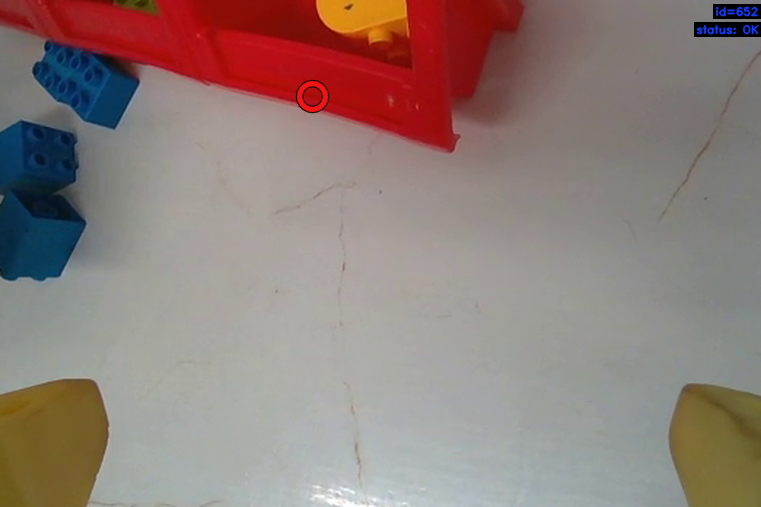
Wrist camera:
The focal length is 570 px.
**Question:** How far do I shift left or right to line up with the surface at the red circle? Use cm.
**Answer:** Left 2.9 cm

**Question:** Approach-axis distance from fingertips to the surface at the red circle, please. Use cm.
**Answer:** 14.5 cm

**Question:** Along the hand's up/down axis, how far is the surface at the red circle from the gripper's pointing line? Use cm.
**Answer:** Up 1.1 cm

